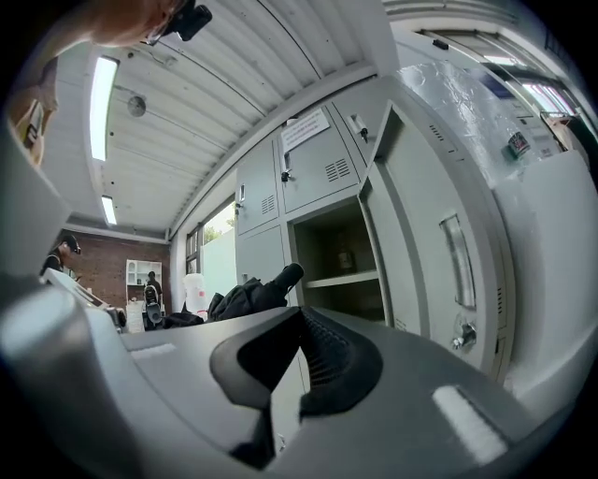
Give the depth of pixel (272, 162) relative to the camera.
0.564 m
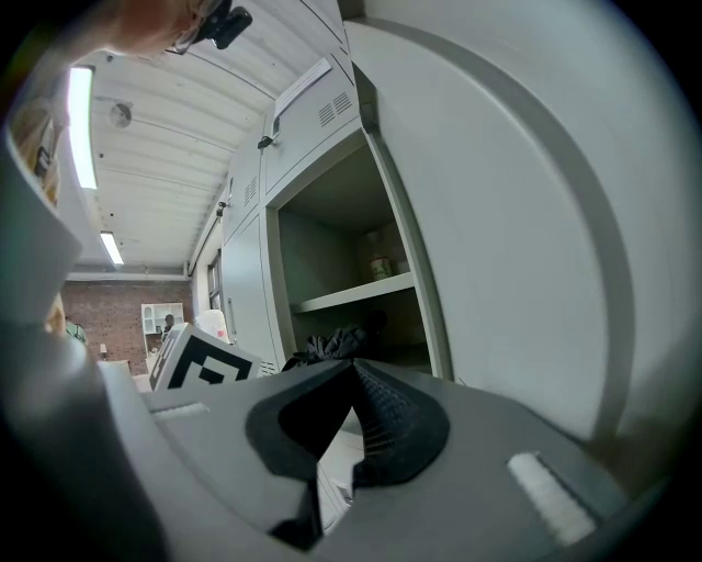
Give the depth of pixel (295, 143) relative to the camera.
0.266 m
